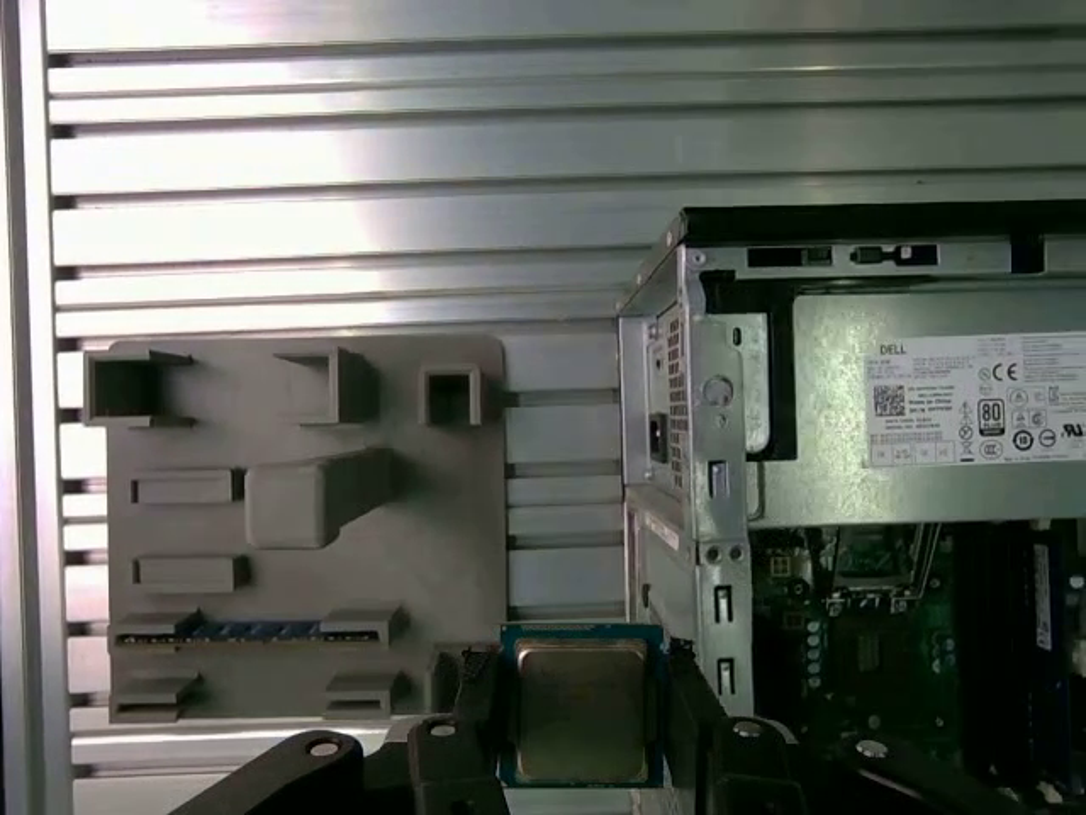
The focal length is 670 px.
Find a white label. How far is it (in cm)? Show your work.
Location: (993, 398)
Opposite edges: (974, 337), (977, 464)
Span in the image = sqrt((977 - 974)^2 + (464 - 337)^2) = 127 px
True span ≈ 4.2 cm
Distance = focal length * true span / span in the image = 670 * 4.2 / 127 = 22.2 cm
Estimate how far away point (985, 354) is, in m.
0.218
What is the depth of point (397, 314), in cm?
37.2
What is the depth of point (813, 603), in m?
0.358
